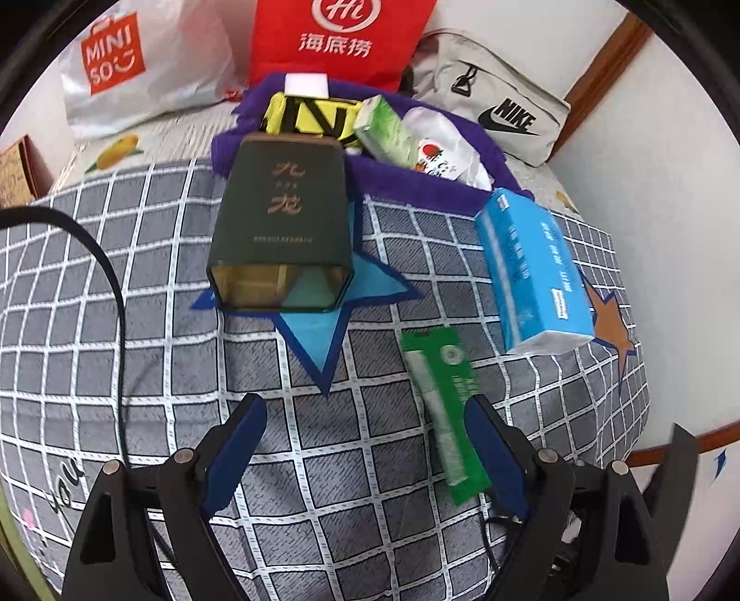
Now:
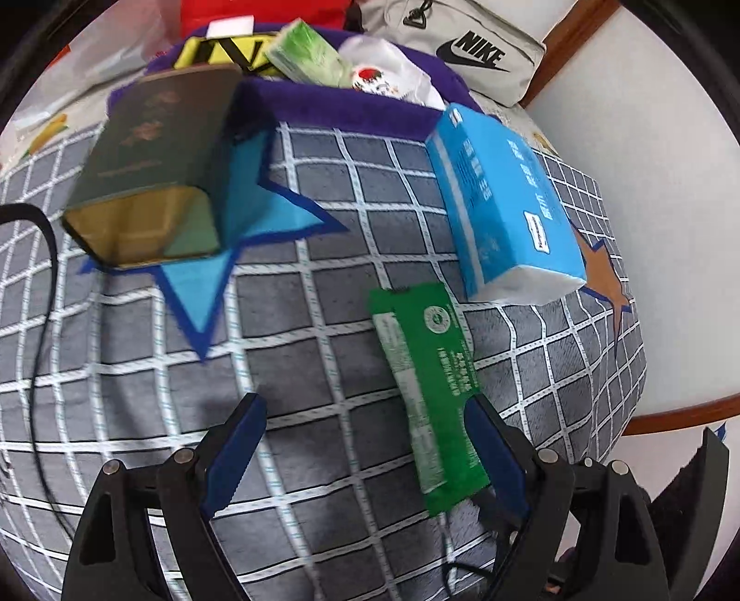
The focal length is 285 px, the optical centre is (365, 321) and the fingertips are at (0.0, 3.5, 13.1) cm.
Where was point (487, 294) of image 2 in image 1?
[520, 349]
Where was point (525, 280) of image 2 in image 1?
[549, 339]
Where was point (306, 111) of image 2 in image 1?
[387, 188]
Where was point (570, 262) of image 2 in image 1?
[582, 324]
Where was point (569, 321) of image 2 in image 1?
[580, 367]
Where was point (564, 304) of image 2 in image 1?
[577, 353]
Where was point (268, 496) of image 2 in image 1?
[368, 495]
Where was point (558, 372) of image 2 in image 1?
[570, 407]
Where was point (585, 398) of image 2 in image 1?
[591, 427]
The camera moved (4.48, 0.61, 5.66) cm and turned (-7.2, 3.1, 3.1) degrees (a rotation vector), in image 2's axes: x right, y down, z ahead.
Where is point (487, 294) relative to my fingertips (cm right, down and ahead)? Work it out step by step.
Same point in image 1: (520, 349)
Lens distortion: too large to triangulate
Estimated depth ≈ 17.0 cm
Right of the camera ≈ 7.8 cm
Down from the camera ≈ -1.7 cm
From the fingertips = (right, down, depth) - fingertips = (7.8, -1.7, 17.0) - (0.0, 3.5, 13.1) = (7.8, -5.2, 3.9) cm
Between the fingers? no
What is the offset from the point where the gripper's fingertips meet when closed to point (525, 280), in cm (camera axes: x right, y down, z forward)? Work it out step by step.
Same point in image 1: (549, 339)
Lens distortion: too large to triangulate
Estimated depth ≈ 14.9 cm
Right of the camera ≈ 9.5 cm
Down from the camera ≈ -2.4 cm
From the fingertips = (right, down, depth) - fingertips = (9.5, -2.4, 14.9) - (0.0, 3.5, 13.1) = (9.5, -5.9, 1.8) cm
Between the fingers? no
